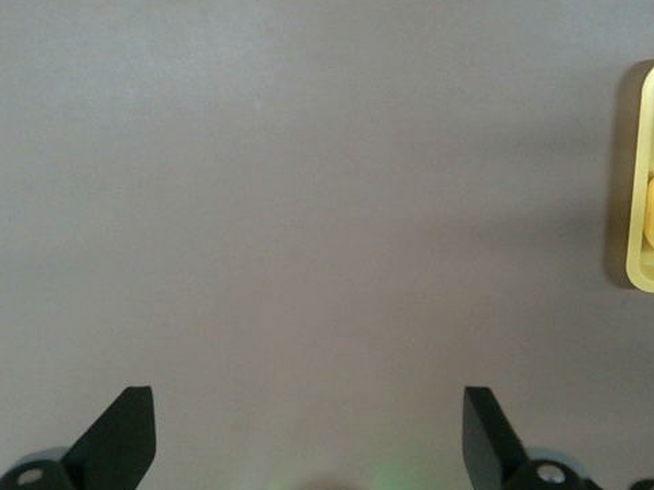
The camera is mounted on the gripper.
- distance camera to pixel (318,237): 63 cm
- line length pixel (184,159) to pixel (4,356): 37 cm
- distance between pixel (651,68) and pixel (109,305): 69 cm
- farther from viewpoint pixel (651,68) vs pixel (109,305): pixel (109,305)
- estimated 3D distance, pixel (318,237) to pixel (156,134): 22 cm
